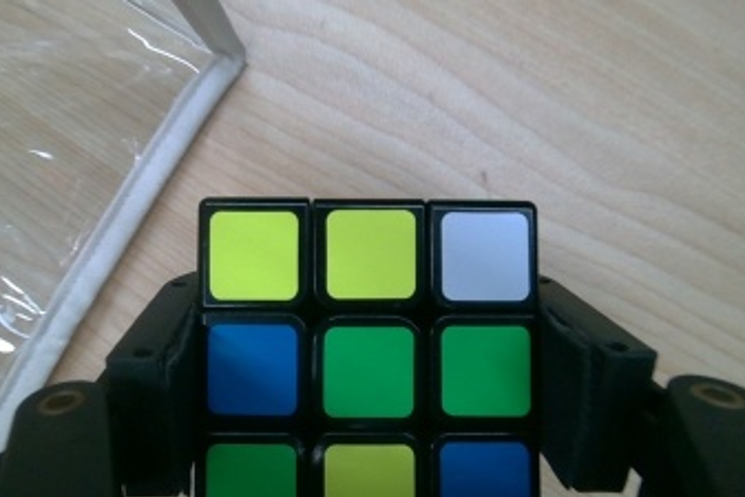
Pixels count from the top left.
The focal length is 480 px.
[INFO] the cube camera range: 3 in
